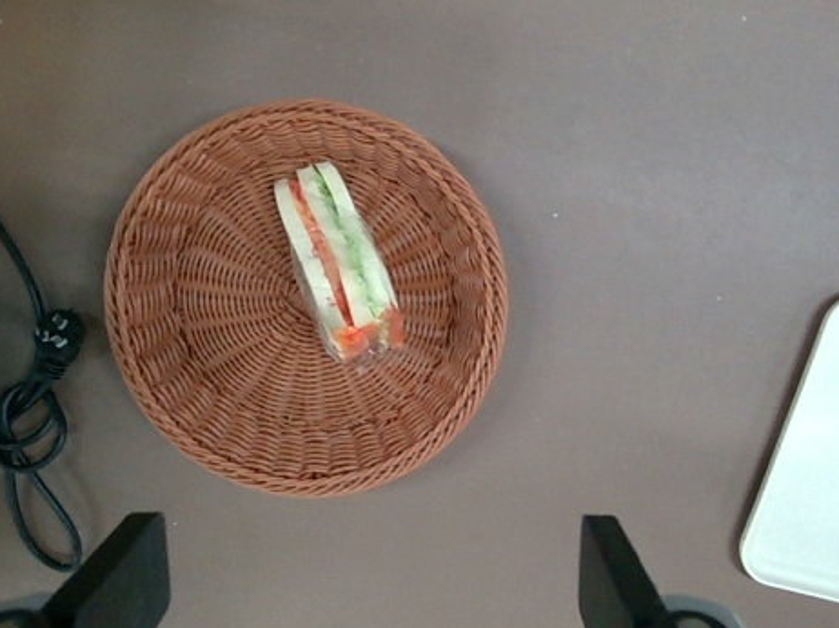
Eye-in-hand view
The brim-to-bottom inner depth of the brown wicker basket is 4.3 cm.
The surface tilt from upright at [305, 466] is 32°.
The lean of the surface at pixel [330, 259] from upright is 47°.
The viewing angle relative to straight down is 10°.
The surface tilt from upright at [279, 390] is 88°.
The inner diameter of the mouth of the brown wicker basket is 27.5 cm.
